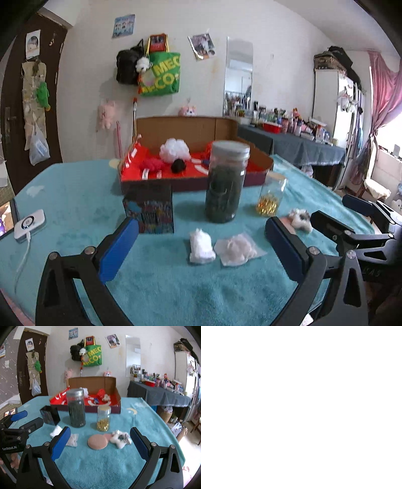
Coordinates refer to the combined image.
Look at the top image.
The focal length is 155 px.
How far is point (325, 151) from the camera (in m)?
1.026
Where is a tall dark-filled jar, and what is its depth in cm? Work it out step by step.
Position in the image: (226, 183)
Edge pixels: (208, 178), (243, 185)
Span in pixels = sqrt((243 - 208)^2 + (185 - 178)^2) = 36 px
Real span ≈ 5.5 cm
Distance from the camera = focal length * real span / span in pixels = 155 * 5.5 / 36 = 23.7 cm
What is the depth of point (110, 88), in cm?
107.2
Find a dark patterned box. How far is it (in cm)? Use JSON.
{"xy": [151, 213], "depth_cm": 20.1}
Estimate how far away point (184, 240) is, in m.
0.212
